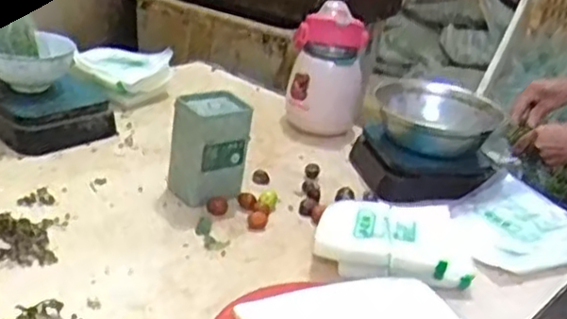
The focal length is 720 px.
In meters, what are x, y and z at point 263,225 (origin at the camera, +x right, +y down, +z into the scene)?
(-0.023, 0.078, 0.854)

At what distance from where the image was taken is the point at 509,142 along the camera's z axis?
3.985 ft

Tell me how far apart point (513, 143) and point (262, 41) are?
842mm

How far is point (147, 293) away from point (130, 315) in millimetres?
37

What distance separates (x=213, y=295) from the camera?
2.279 ft

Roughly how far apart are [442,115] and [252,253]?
17.34 inches

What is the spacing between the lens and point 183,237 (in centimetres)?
81.1

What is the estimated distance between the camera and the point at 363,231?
79.9 cm

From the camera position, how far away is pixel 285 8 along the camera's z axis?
194.1 centimetres

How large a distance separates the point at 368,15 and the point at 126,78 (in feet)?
4.036

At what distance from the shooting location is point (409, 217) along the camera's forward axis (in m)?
0.823

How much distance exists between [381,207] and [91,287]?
0.341 metres

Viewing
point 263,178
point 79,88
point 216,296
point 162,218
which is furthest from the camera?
point 79,88

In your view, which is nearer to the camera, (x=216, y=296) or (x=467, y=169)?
(x=216, y=296)

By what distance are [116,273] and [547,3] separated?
1.869m

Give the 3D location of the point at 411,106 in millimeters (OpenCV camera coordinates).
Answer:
(199, -83, 1122)

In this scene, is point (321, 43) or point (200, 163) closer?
point (200, 163)

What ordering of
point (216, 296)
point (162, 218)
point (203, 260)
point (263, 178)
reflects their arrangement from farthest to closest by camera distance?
point (263, 178) → point (162, 218) → point (203, 260) → point (216, 296)

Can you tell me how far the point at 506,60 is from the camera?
6.131 ft

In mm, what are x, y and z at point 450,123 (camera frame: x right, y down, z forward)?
(253, -55, 1093)

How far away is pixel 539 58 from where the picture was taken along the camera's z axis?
1.765 m

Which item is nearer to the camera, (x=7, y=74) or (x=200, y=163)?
(x=200, y=163)

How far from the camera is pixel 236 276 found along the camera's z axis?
73.7cm
